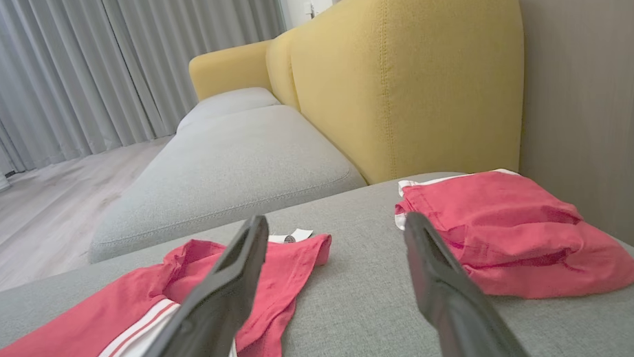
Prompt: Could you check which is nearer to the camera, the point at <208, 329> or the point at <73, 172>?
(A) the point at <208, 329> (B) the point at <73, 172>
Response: (A) the point at <208, 329>

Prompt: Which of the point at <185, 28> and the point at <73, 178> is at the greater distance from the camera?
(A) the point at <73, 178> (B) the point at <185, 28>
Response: (B) the point at <185, 28>

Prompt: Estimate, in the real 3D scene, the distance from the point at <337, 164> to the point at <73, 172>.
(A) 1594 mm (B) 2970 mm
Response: (B) 2970 mm

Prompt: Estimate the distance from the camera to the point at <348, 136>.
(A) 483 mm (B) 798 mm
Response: (B) 798 mm

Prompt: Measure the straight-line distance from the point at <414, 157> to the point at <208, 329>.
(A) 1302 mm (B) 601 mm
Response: (B) 601 mm

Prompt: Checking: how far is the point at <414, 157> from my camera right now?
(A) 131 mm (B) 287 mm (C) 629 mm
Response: (C) 629 mm

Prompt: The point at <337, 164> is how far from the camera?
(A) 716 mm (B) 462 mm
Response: (A) 716 mm

